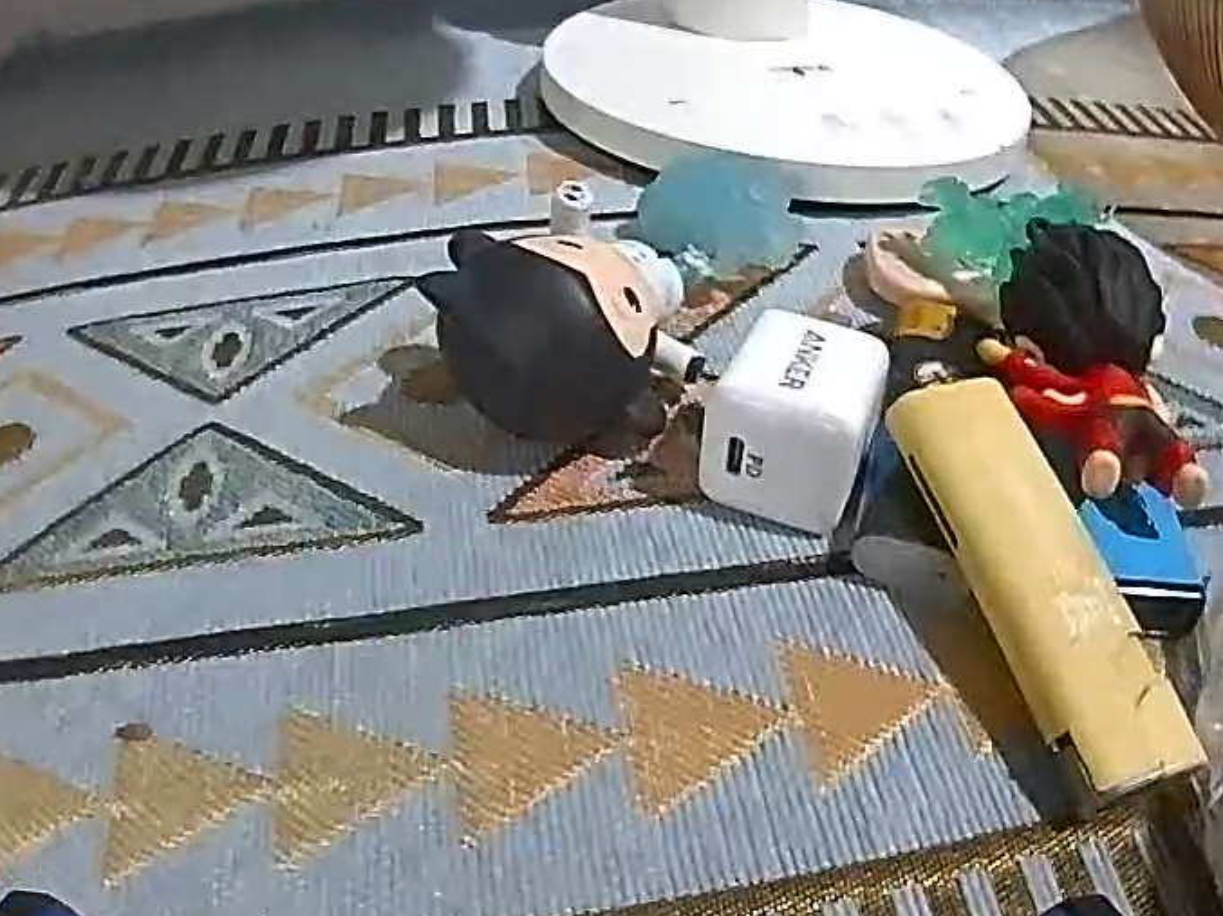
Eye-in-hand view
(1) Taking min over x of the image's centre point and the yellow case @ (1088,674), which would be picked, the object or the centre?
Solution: the centre
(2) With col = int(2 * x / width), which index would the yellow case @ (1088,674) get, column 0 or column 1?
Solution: column 1
